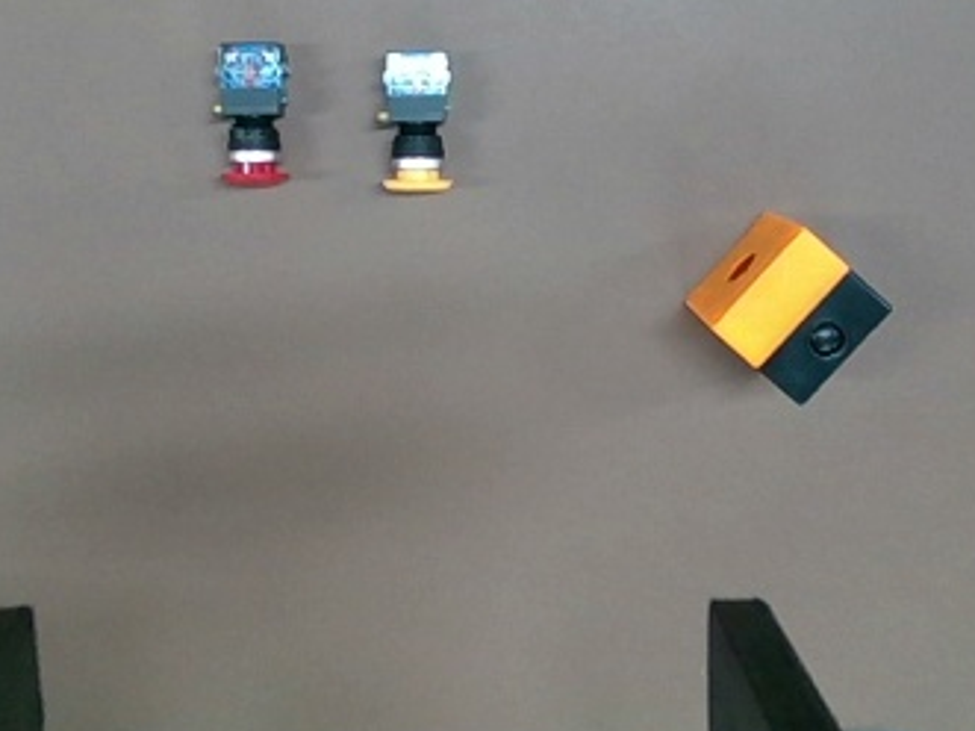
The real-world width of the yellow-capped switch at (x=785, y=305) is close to 8.4 cm.
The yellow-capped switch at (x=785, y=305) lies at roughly 59.1 cm from the camera.
